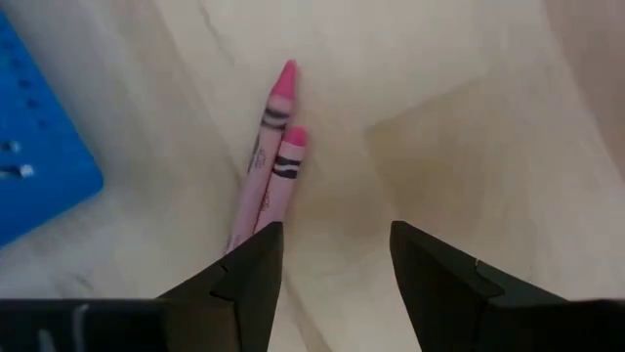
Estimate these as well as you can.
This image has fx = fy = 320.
[request] Is the blue tray near x=51, y=176 leftward or rightward of the gripper?
[reply] Left, that's it.
[request] Test item: indicate whether the pink crayon near x=289, y=157 is located left or right of the gripper.
[reply] My answer: left.
